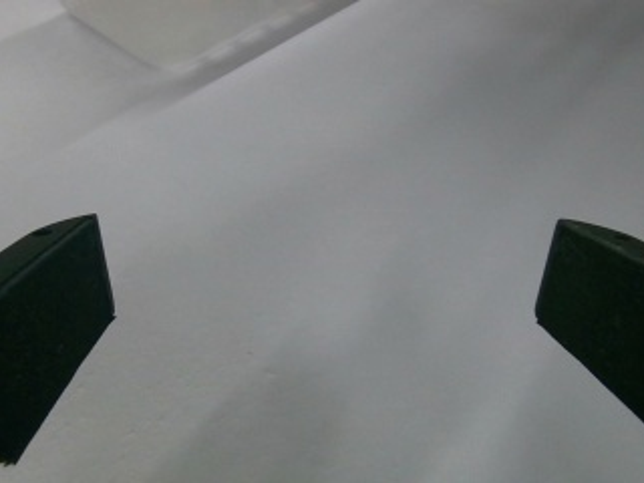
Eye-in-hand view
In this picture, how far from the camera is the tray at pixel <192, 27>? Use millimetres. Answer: 281 mm
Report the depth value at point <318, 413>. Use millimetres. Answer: 138 mm
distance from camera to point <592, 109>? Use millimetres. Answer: 238 mm
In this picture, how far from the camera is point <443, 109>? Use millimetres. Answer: 235 mm
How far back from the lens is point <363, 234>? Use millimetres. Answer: 182 mm
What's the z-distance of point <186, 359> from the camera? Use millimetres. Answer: 147 mm
